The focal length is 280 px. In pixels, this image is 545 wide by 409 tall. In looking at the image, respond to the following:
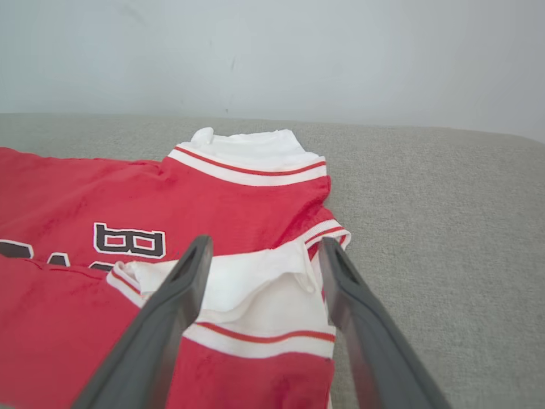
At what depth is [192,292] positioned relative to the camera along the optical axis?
8.0cm

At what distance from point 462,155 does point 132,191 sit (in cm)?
35.0

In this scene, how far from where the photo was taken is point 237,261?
0.636ft

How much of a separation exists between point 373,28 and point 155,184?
15.60 inches

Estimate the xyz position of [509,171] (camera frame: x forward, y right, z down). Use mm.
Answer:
(292, 253, -35)

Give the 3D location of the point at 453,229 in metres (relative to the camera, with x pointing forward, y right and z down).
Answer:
(0.236, 0.154, 0.022)

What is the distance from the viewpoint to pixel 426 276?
0.207 metres

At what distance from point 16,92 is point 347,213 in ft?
2.685

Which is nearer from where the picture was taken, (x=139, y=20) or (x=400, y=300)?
(x=400, y=300)

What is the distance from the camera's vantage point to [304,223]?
224 millimetres

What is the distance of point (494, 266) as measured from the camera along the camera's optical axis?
0.214 m

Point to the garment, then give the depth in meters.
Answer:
[47, 192], 0.264 meters

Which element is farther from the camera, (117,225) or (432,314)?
(117,225)

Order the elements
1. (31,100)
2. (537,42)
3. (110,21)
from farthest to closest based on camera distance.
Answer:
(31,100) > (110,21) > (537,42)

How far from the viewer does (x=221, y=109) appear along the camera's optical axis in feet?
1.862

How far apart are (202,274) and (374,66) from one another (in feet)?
1.596

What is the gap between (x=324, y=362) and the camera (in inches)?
5.88

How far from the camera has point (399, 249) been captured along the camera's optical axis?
222mm
